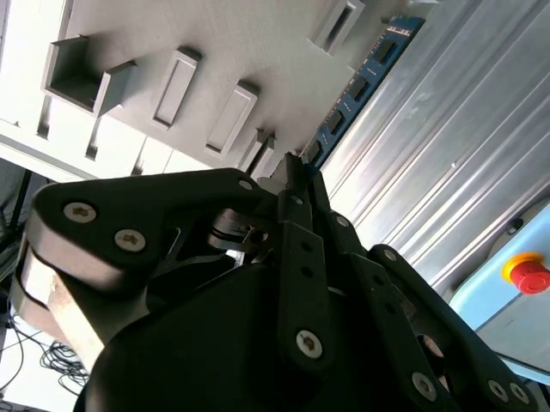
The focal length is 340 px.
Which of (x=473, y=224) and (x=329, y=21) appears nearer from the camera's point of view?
(x=329, y=21)

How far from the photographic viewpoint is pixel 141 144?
28.2 centimetres

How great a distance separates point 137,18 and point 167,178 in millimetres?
183

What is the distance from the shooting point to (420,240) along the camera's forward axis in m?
0.333

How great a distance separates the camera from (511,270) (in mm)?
299

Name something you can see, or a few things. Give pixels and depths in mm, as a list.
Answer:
- grey holder plate (259, 44): 236 mm
- red stop button (530, 273): 285 mm

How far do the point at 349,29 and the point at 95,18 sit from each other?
169mm

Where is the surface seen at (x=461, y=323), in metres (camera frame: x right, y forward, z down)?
(0.058, 0.104, 0.037)

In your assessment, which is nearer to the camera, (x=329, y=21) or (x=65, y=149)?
(x=329, y=21)

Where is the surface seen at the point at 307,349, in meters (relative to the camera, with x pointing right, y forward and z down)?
(0.007, 0.066, 0.029)

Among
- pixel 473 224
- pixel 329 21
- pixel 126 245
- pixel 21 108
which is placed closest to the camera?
pixel 126 245

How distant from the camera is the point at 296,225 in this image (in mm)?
105

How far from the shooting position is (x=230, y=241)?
4.53 inches

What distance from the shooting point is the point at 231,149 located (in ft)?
0.902

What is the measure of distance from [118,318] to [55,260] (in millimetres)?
19

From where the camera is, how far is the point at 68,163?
292 mm

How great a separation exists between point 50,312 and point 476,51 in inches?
11.51

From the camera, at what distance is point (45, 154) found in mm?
288
